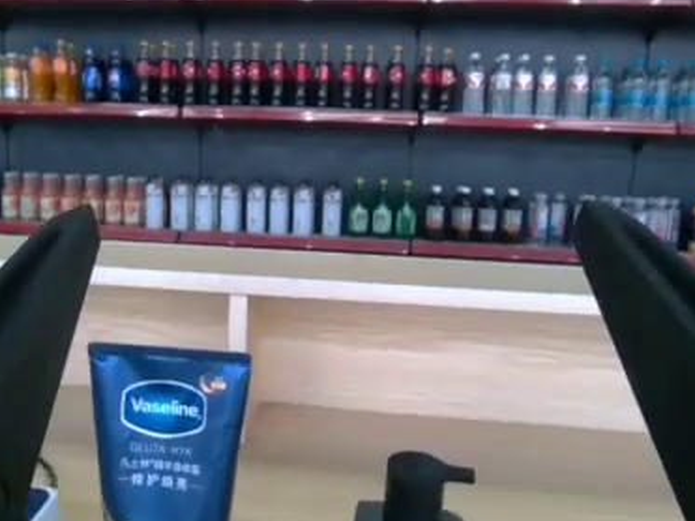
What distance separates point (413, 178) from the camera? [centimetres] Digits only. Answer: 226.5
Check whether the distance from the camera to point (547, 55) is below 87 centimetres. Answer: no
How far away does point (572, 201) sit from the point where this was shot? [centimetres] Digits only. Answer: 210.5
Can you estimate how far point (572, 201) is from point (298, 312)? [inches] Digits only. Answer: 65.6
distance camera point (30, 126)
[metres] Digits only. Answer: 2.188
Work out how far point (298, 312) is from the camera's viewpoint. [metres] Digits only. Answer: 0.665
